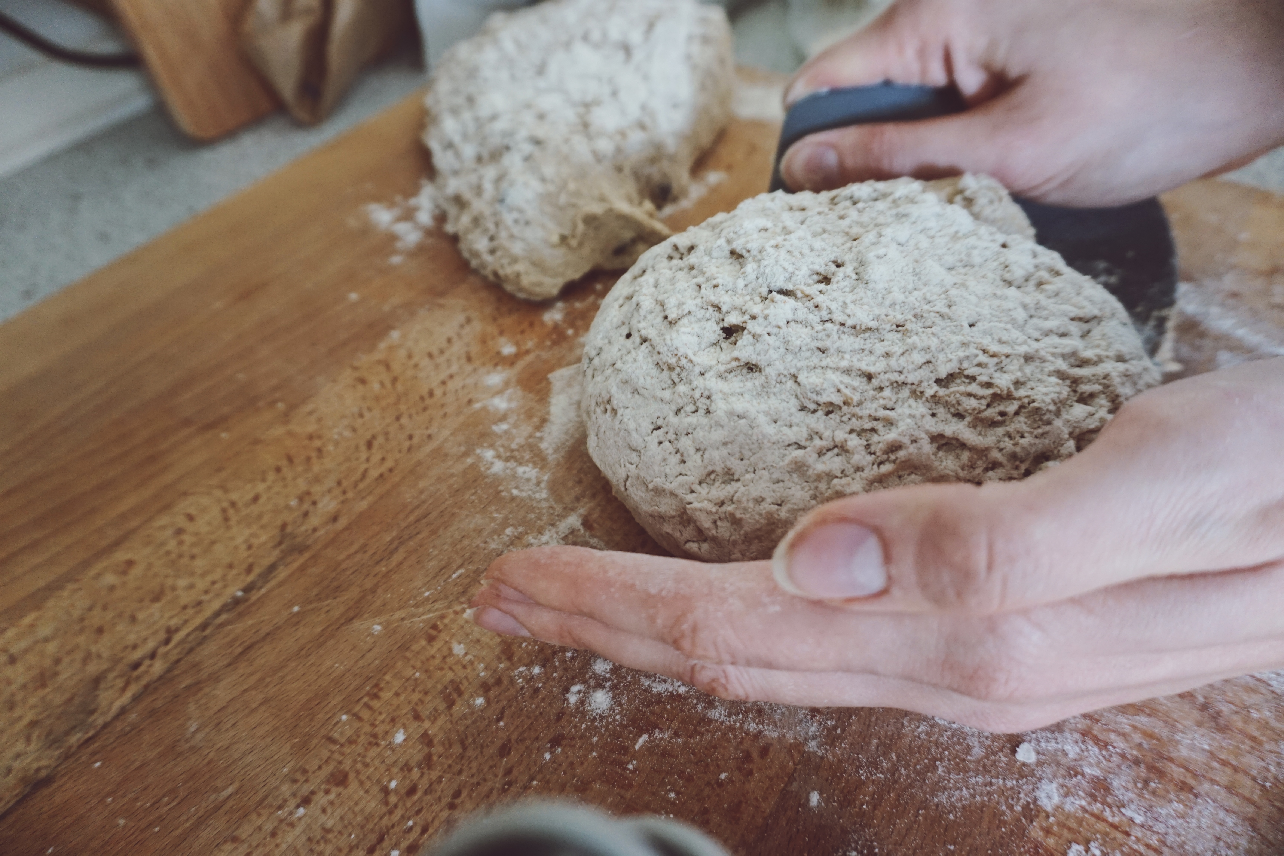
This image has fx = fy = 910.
(1) Range to the floured dough located at (844, 361)?
Solution: 0.224 meters.
(2) how long is the floured dough located at (844, 361) actually, not in the image
Solution: 0.138 meters.
(3) In this picture, how far from the camera is the bench scraper located at (1061, 230)?
Solution: 0.295 meters.
